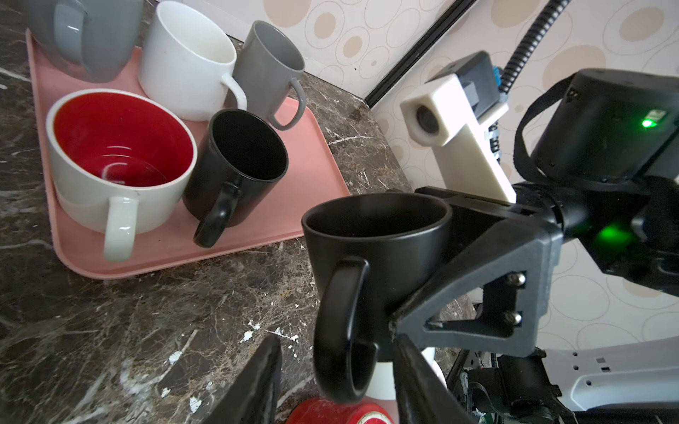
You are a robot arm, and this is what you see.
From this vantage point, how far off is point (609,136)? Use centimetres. 13.9cm
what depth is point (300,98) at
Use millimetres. 334mm
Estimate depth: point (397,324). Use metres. 0.107m
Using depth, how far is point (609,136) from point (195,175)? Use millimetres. 310mm
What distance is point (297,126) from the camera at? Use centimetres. 47.0cm
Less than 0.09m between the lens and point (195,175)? no
